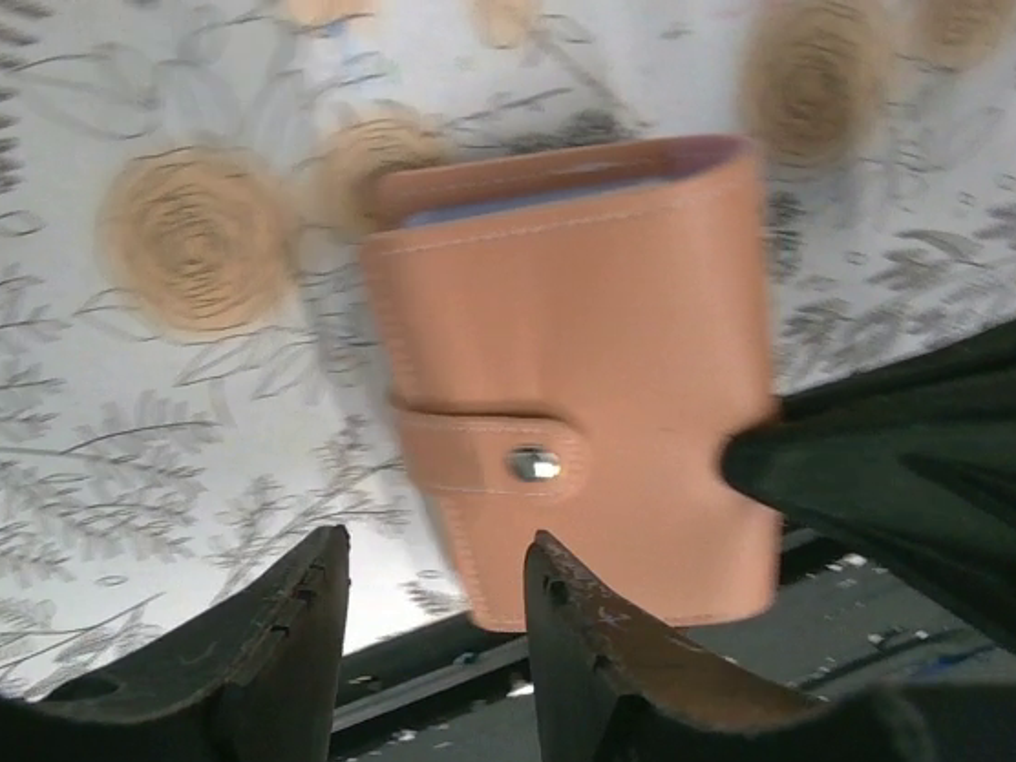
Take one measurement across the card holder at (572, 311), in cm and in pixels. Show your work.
True span ≈ 7.7 cm
Opposite edges: (392, 401), (769, 375)
Apparent span = √((769 − 392)² + (401 − 375)²) = 378 px
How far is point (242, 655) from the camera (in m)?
0.085
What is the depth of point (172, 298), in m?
0.168
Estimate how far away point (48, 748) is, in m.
0.043
